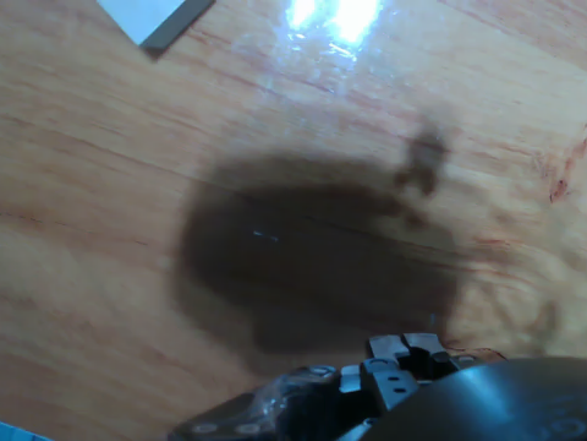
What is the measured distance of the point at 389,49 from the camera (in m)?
0.387

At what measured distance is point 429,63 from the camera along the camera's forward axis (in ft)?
1.276

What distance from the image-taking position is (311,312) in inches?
17.23

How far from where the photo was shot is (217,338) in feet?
1.457

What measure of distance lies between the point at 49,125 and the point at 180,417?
252 millimetres

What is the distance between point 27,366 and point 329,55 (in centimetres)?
34.0

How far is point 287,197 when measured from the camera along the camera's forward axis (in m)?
0.415

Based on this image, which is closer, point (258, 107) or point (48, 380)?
point (258, 107)

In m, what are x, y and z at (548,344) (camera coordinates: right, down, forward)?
(0.205, 0.100, 0.442)

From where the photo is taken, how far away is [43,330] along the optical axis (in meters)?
0.444

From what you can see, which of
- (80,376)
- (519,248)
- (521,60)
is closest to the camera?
(521,60)

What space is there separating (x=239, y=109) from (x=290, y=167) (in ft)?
0.182

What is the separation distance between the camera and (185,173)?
0.412m

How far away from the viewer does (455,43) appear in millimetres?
385

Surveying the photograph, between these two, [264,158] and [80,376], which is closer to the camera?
[264,158]

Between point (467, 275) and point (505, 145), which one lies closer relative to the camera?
point (505, 145)

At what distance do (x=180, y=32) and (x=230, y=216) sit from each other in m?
0.134

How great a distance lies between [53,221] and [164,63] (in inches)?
5.75

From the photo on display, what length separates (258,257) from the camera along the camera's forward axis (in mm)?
427

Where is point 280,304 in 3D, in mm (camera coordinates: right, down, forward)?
(-10, 66, 436)

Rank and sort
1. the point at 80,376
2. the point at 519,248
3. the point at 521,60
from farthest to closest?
1. the point at 80,376
2. the point at 519,248
3. the point at 521,60

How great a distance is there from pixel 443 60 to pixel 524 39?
0.057 m

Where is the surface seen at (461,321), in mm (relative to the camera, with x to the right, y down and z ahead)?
(134, 80, 438)
